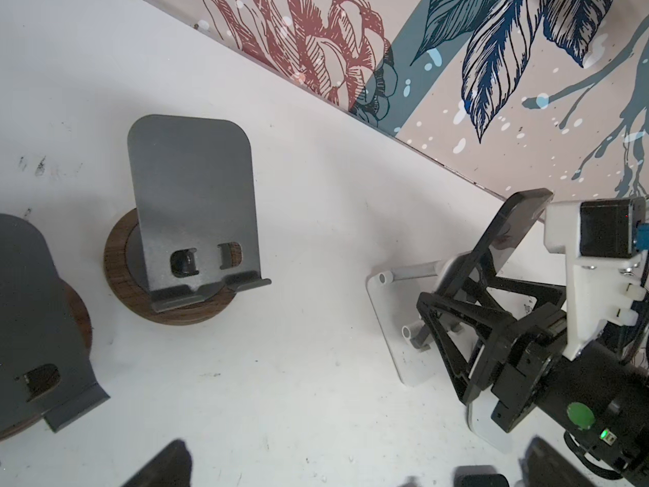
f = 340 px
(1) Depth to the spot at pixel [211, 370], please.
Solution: Roughly 25.0 cm from the viewpoint.
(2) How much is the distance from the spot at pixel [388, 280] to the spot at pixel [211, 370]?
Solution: Somewhere around 19.6 cm.
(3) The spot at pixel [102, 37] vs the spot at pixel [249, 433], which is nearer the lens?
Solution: It's the spot at pixel [249, 433].
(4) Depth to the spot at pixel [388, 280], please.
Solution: Close to 36.8 cm.
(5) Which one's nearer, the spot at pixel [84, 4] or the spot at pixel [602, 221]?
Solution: Closer: the spot at pixel [602, 221]
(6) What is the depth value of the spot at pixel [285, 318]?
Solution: About 29.6 cm from the camera.
